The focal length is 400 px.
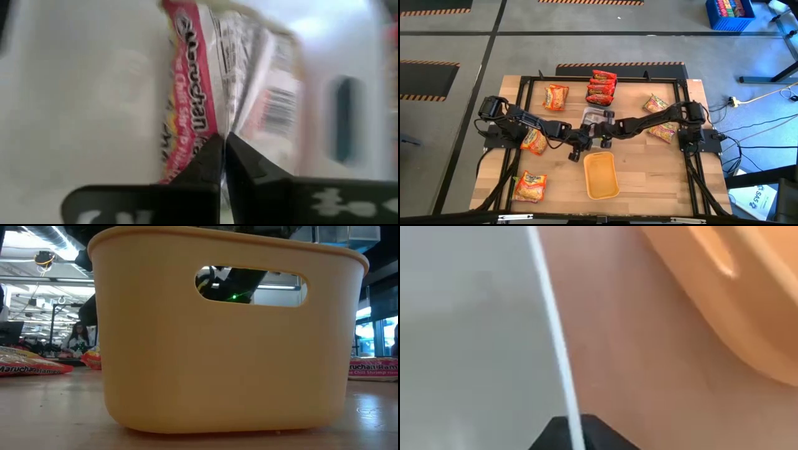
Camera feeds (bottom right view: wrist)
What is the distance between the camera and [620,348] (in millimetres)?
157

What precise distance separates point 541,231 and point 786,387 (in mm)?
111

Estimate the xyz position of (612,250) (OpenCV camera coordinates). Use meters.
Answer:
(0.005, -0.035, 0.169)

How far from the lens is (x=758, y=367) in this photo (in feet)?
0.477

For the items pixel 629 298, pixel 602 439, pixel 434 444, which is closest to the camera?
pixel 602 439

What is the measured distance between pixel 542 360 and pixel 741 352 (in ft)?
0.226

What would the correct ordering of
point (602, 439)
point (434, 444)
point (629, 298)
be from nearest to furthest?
point (602, 439) < point (434, 444) < point (629, 298)

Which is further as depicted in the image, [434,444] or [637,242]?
[637,242]

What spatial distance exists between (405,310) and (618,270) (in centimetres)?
8.7

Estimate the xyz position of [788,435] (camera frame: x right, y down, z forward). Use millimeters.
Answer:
(64, 34, 147)

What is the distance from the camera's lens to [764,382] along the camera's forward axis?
15.2 centimetres

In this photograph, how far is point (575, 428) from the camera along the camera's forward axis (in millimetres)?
93

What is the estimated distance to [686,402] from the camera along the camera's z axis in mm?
151

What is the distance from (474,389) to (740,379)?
0.097 metres

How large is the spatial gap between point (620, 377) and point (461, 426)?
6.2 cm

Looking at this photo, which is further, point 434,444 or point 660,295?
point 660,295

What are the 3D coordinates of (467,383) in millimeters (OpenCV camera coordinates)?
(-50, 17, 147)

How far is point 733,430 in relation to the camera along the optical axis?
0.147 meters

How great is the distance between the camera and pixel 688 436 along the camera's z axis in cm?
14.7

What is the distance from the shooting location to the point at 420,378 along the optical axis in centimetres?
14.6

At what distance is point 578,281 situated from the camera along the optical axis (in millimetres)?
165

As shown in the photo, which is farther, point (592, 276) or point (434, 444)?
point (592, 276)

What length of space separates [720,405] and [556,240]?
0.092 meters
